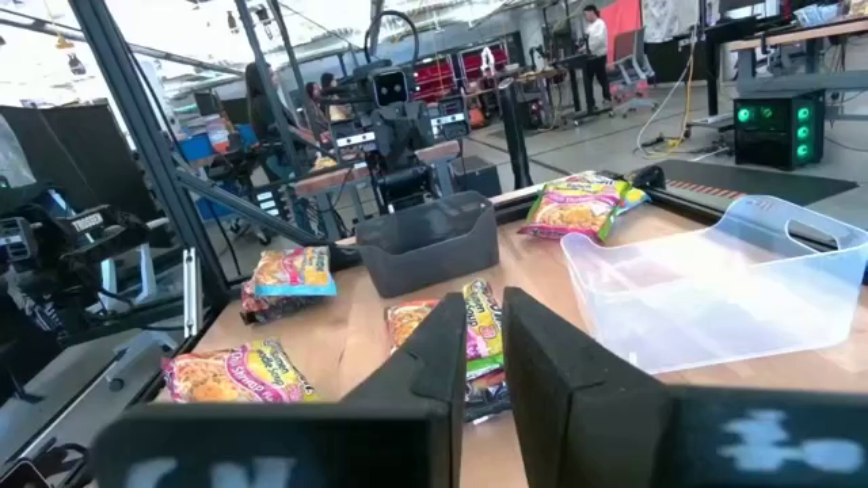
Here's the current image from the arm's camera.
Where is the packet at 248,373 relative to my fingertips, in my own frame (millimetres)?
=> Travel 165 millimeters to the left, 178 millimeters down and 212 millimeters forward.
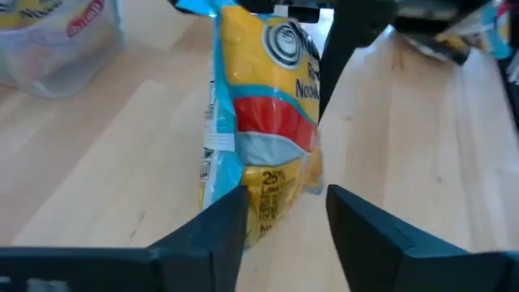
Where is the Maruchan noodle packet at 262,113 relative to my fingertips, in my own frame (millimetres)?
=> Travel 10 millimeters to the left, 32 millimeters up and 10 millimeters forward.
